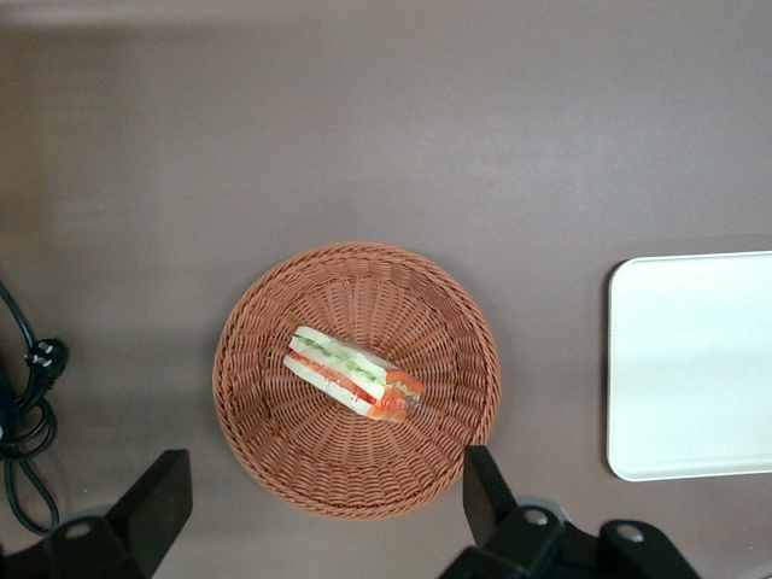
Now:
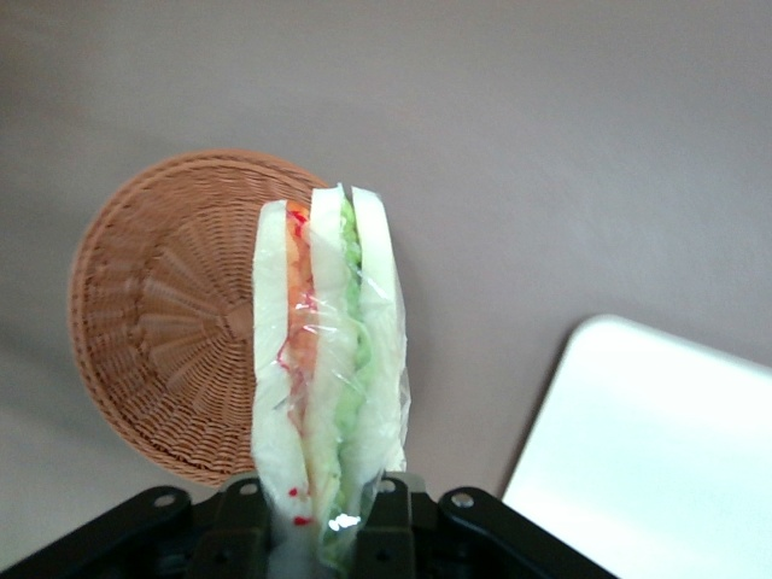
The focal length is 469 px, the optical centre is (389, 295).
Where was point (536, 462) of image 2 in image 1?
[620, 389]
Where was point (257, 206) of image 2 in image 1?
[334, 284]
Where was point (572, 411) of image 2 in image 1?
[631, 340]
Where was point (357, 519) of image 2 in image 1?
moved
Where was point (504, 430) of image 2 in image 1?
[587, 375]
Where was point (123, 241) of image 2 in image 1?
[242, 356]
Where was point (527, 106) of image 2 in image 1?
[511, 129]
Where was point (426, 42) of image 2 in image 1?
[417, 110]
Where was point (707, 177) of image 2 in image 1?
[657, 132]
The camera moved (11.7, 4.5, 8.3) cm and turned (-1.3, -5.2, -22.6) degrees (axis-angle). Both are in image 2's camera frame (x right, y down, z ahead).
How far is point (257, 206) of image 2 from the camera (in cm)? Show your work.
In image 1: (334, 284)
Lens distortion: small
With the camera's turn undone = (334, 284) rotated by (1.3, 5.2, 22.6) degrees = (386, 262)
Parallax in x = 386 − 257 = 129 px
Pixels from centre = 386 − 389 = -3 px
Depth = (focal length × move right − pixels from centre × move ahead) / parallax = (469 × 11.7 − (-3) × 8.3) / 129 = (5487.3 − (-24.9)) / 129 = 5512.2 / 129 = 42.7 cm
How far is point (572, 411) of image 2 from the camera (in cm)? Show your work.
In image 1: (631, 340)
Lens distortion: small
With the camera's turn undone = (631, 340) rotated by (1.3, 5.2, 22.6) degrees = (649, 434)
Parallax in x = 649 − 572 = 77 px
Pixels from centre = 649 − 389 = 260 px
Depth = (focal length × move right − pixels from centre × move ahead) / parallax = (469 × 11.7 − 260 × 8.3) / 77 = (5487.3 − 2158) / 77 = 3329.3 / 77 = 43.2 cm
